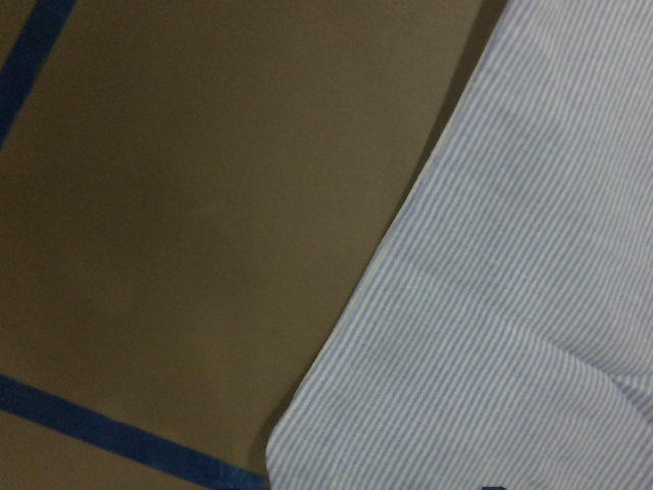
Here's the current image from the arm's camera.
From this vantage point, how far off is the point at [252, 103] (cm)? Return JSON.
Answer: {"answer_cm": 15.3}
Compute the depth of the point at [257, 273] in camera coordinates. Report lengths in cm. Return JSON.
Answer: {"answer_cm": 15.4}
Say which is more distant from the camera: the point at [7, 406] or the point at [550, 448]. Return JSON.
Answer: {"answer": "point at [550, 448]"}
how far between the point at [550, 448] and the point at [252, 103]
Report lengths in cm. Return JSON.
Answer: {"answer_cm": 15.7}
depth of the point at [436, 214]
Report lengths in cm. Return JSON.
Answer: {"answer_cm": 16.0}
